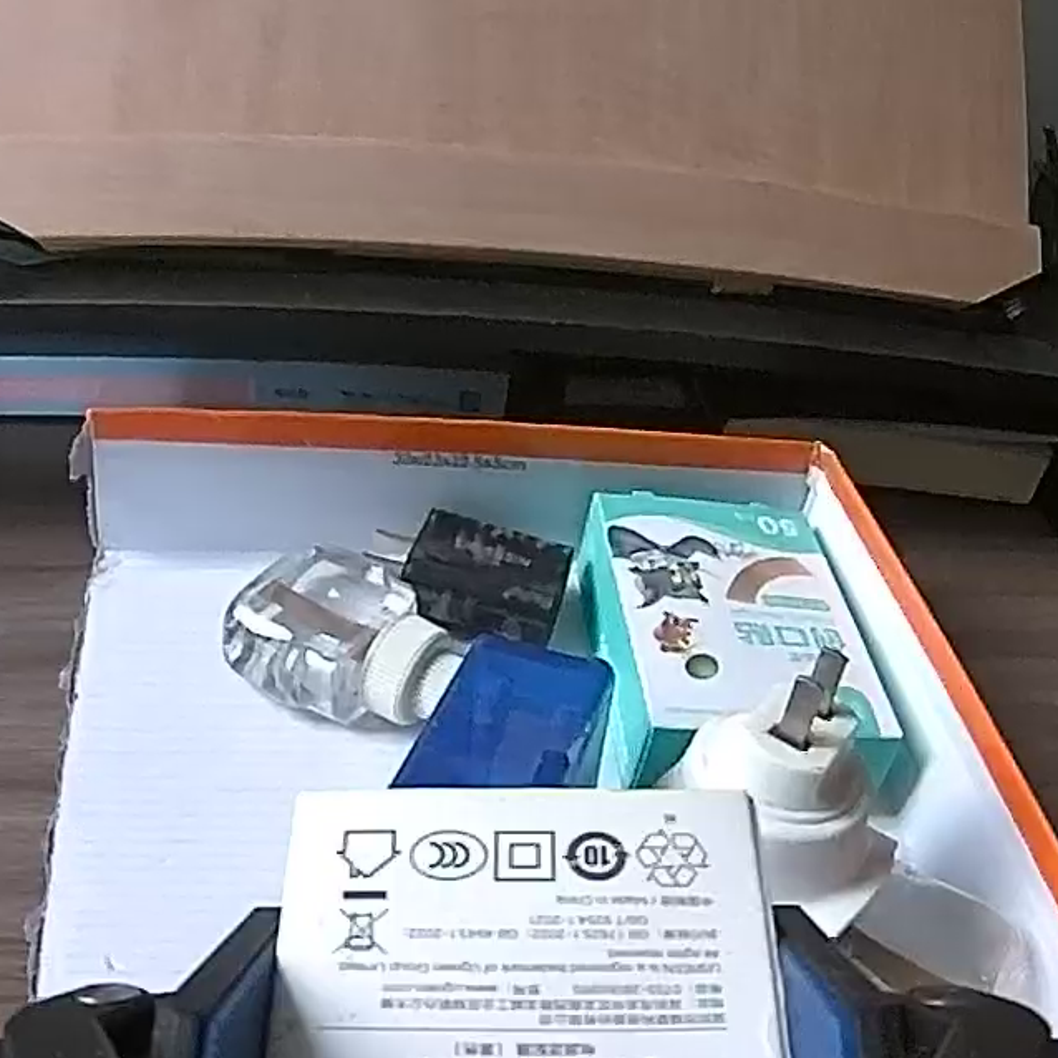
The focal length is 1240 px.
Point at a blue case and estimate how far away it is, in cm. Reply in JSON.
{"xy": [513, 727], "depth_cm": 25.0}
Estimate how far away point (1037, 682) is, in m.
0.39
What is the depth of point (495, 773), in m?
0.24
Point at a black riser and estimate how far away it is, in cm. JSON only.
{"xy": [455, 337], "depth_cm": 36.0}
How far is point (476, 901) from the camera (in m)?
0.14
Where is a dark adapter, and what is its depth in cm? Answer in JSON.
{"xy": [488, 569], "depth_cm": 34.9}
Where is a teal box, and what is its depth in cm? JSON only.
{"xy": [728, 635], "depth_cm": 32.6}
